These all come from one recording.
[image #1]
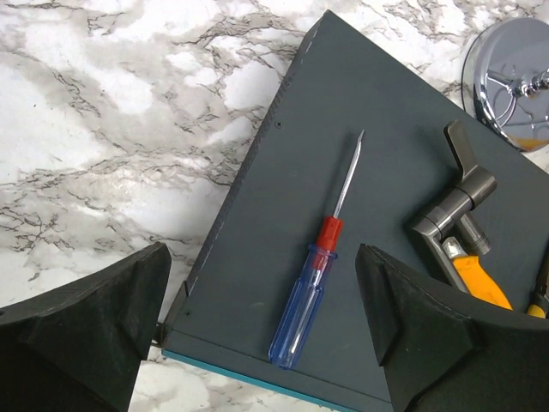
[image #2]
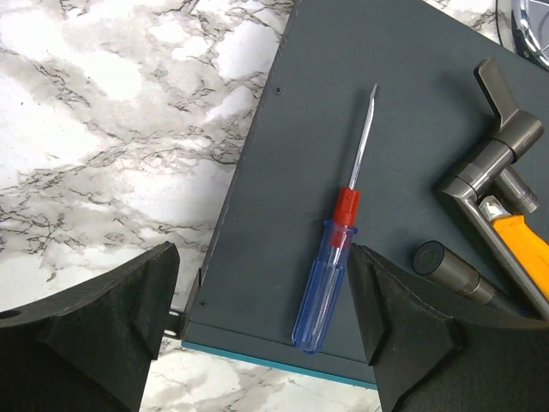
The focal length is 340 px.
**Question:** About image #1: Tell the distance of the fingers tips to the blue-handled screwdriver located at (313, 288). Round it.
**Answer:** approximately 12 cm

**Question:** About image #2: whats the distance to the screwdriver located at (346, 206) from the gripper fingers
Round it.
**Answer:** approximately 10 cm

